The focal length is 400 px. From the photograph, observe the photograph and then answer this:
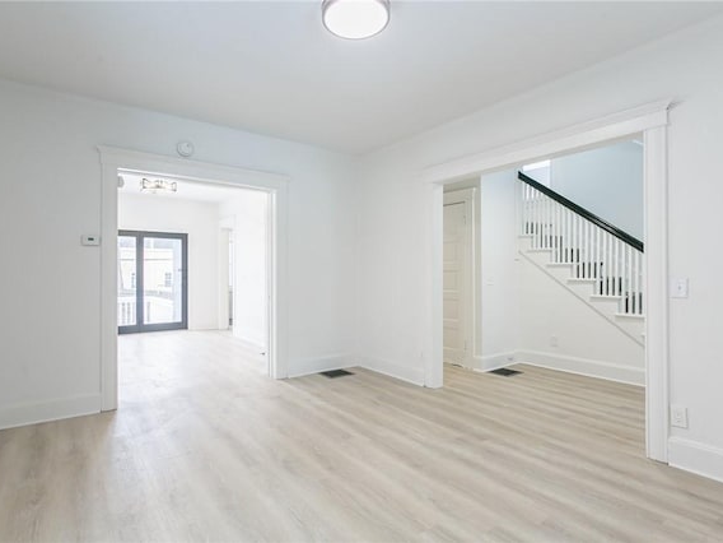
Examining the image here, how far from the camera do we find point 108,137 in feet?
11.5

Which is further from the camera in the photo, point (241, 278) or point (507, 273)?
point (241, 278)

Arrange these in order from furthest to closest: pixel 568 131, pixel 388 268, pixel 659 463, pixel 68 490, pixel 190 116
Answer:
pixel 388 268, pixel 190 116, pixel 568 131, pixel 659 463, pixel 68 490

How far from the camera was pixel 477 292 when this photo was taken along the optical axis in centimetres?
514

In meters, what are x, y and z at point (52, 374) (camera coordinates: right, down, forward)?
(-2.56, 0.85, 3.25)

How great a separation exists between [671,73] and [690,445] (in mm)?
2346

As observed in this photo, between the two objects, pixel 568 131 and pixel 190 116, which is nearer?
pixel 568 131

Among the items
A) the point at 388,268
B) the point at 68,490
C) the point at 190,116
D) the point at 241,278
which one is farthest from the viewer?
the point at 241,278

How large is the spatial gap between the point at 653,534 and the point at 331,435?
6.35ft

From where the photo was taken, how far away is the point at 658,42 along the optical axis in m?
2.66

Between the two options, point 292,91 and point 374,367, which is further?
point 374,367

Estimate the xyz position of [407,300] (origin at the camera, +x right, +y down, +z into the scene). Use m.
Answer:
(0.53, 0.33, 4.62)

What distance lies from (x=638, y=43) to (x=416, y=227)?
2.41 m

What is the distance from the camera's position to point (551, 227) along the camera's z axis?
5415mm

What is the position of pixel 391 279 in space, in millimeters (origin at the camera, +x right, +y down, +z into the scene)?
(358, 100, 4827)

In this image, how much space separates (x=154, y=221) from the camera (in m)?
8.01

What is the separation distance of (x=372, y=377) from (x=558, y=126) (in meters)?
3.14

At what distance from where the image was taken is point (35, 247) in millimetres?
3196

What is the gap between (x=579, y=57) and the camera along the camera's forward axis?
286cm

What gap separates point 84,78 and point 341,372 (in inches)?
150

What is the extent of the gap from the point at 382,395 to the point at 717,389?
252 centimetres

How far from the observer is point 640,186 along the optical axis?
643cm

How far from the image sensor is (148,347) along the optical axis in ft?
21.1
